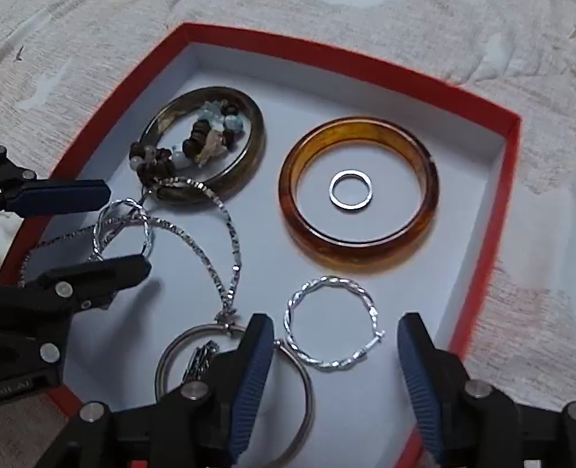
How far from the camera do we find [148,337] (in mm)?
153

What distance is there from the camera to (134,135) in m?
0.199

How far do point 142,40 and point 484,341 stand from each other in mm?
296

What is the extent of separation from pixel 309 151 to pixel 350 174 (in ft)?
0.077

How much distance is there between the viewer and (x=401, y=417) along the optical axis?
0.125 metres

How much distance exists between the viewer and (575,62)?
191 mm

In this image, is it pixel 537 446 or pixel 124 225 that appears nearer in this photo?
pixel 537 446

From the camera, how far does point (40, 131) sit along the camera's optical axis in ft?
0.694

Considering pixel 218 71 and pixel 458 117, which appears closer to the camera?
pixel 458 117

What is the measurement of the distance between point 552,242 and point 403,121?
0.098 meters

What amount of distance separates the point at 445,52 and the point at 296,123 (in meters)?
0.117

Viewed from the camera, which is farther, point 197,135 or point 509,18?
point 509,18

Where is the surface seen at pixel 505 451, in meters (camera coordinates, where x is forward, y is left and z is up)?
(0.051, -0.041, -0.044)

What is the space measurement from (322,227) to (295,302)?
0.036 metres

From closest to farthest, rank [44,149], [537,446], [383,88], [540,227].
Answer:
[537,446] < [540,227] < [383,88] < [44,149]

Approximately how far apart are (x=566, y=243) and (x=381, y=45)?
0.545 feet

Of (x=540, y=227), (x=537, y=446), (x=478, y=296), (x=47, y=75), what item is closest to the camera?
(x=537, y=446)

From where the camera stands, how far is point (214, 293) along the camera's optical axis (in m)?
0.157

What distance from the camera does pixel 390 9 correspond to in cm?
22.0

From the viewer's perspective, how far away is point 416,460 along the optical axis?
0.294 ft

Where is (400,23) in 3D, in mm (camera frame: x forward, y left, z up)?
(213, -76, 151)

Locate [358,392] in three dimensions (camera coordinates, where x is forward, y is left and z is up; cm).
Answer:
(13.2, -2.7, -6.5)

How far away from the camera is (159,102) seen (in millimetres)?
204
